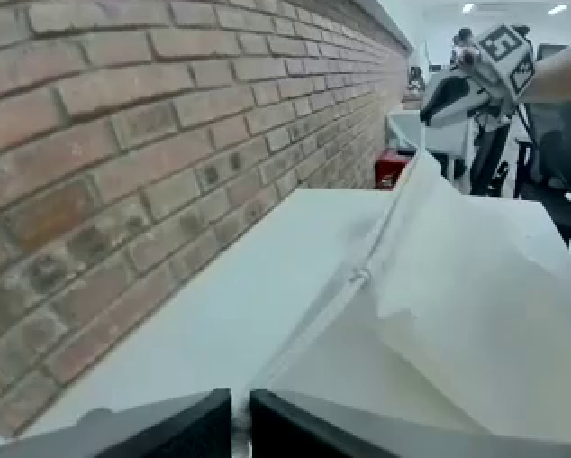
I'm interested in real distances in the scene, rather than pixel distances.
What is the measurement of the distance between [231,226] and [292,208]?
18.0cm

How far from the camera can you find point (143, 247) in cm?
37.2

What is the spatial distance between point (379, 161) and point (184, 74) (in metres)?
1.38

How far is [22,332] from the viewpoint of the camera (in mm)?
214

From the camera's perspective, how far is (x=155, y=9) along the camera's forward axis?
0.35 m

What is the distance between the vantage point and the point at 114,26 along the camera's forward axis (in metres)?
0.30

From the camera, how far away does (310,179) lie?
2.841 ft

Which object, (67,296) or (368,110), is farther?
(368,110)

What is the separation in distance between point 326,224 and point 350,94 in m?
0.89

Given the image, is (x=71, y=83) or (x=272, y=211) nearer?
(x=71, y=83)

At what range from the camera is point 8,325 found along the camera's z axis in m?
0.20

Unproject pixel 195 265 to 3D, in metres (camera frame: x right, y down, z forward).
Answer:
(-0.161, 0.066, 0.468)

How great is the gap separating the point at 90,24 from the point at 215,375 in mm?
492

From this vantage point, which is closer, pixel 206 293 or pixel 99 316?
pixel 99 316

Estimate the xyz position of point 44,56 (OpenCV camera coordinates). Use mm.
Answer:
(-276, -221, 224)

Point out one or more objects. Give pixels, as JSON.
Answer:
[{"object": "bag", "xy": [481, 307]}]

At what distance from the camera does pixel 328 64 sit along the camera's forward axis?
3.194 ft

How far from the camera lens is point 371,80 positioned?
156.2 cm
